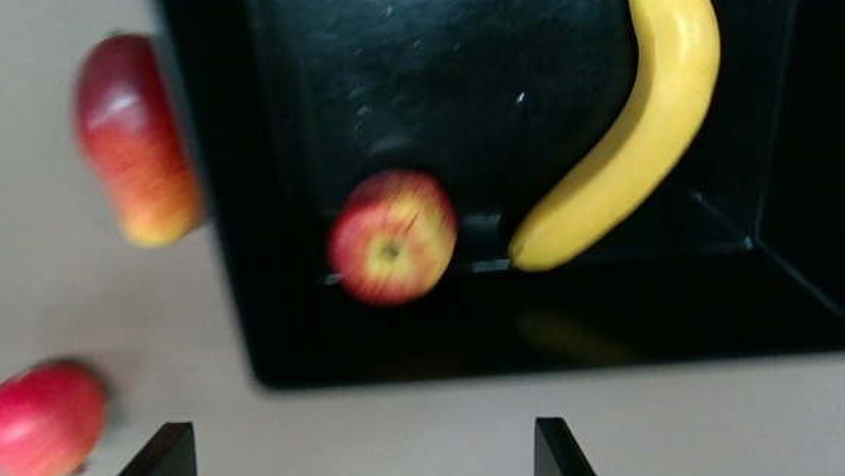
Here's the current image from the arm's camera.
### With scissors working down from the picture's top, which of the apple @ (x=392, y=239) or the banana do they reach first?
the banana

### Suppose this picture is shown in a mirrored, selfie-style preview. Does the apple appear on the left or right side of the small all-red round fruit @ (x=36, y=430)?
left

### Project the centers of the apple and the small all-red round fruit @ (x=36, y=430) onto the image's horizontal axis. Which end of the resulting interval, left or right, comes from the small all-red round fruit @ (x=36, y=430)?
left

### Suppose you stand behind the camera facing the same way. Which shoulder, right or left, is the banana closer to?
right

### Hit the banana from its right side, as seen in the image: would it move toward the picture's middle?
yes

